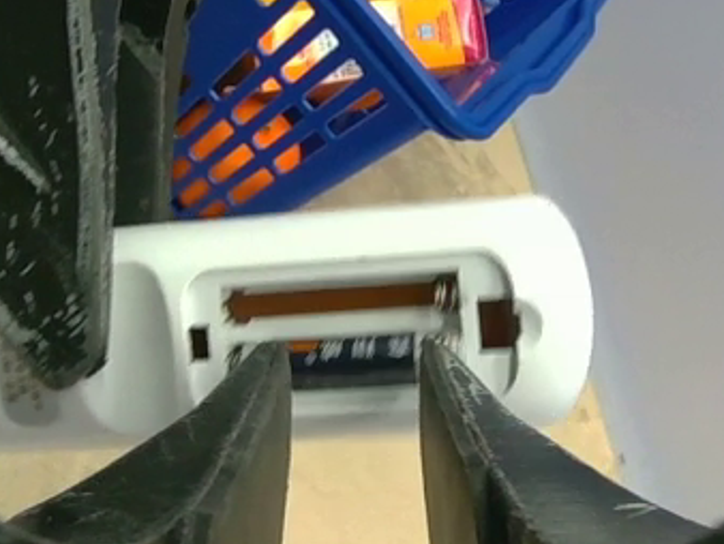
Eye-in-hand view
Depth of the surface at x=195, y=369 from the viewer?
approximately 0.161 m

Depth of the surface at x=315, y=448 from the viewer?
approximately 0.487 m

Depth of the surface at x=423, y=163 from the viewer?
approximately 0.680 m

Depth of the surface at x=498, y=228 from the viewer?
approximately 0.155 m

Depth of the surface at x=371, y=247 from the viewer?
approximately 0.156 m

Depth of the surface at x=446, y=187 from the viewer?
approximately 0.690 m

